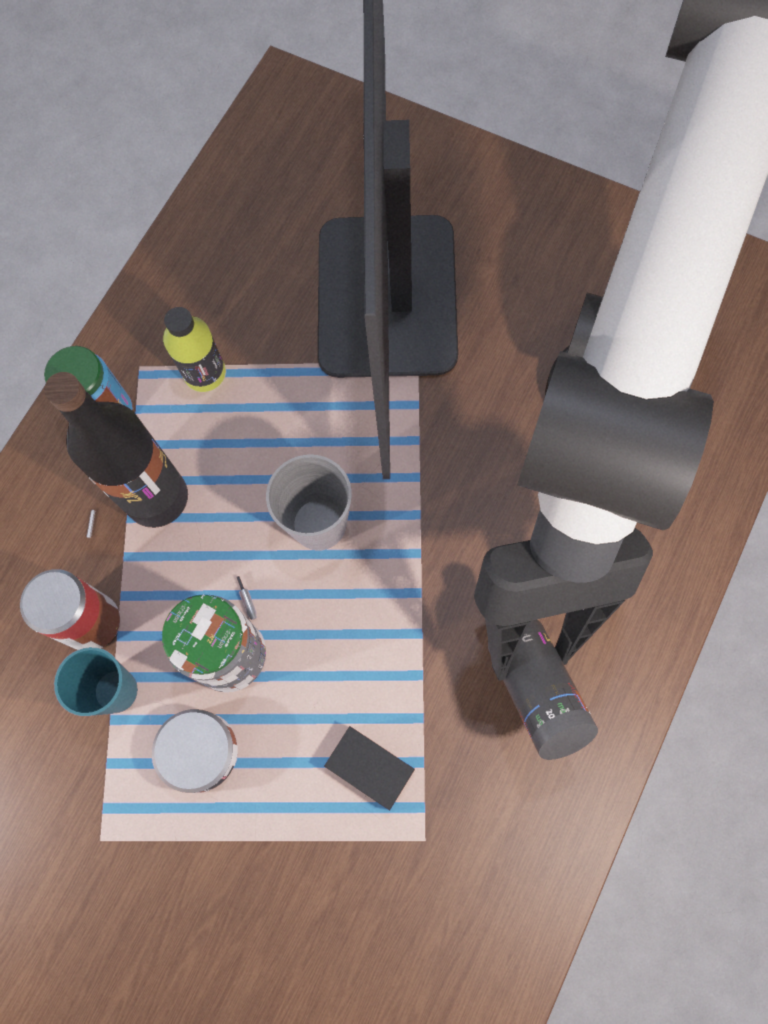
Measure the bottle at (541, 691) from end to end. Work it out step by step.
Physical size ≈ 10.9 cm
Edge pixels: (518, 647), (574, 752)
Apparent size = √((574 − 518)² + (752 − 647)²) = 119 px
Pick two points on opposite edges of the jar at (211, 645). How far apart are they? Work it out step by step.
Physical size ≈ 8.0 cm
Edge pixels: (183, 674), (243, 614)
Apparent size = √((243 − 183)² + (674 − 614)²) = 85 px
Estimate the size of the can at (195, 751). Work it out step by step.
Physical size ≈ 8.7 cm
Edge pixels: (152, 751), (236, 751)
Apparent size = 236 − 152 = 84 px
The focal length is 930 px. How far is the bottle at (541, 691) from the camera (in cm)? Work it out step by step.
Distance = focal length × physical size / apparent size = 930 × 10.9 / 119 = 85.2 cm
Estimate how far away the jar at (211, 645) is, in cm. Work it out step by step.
Distance = focal length × physical size / apparent size = 930 × 8.0 / 85 = 87.5 cm
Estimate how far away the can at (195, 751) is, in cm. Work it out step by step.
Distance = focal length × physical size / apparent size = 930 × 8.7 / 84 = 96.3 cm
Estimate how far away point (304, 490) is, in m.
1.044
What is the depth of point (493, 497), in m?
1.074
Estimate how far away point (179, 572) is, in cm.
105.8
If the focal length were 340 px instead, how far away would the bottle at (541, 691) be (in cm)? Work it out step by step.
Distance = focal length × physical size / apparent size = 340 × 10.9 / 119 = 31.1 cm
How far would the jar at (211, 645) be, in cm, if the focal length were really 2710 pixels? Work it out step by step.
Distance = focal length × physical size / apparent size = 2710 × 8.0 / 85 = 255.1 cm
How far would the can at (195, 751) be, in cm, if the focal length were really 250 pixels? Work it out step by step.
Distance = focal length × physical size / apparent size = 250 × 8.7 / 84 = 25.9 cm
